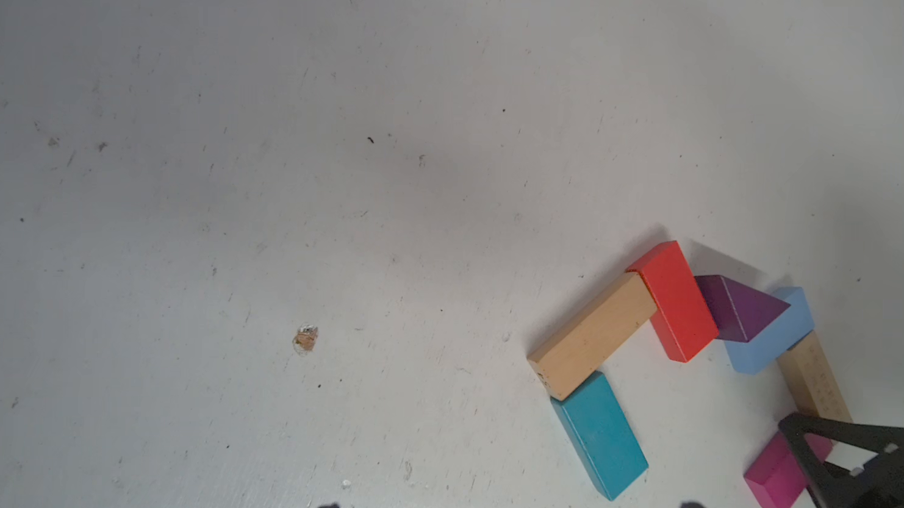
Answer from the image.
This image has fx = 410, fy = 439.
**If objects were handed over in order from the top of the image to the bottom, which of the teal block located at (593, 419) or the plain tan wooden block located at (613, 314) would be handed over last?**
the teal block

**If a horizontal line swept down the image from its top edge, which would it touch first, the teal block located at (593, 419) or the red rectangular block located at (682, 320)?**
the red rectangular block

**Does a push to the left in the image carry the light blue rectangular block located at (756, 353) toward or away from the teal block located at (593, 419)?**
toward

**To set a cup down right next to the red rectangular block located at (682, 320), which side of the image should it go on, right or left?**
right

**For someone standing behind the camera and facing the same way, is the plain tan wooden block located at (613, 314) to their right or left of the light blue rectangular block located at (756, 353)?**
left

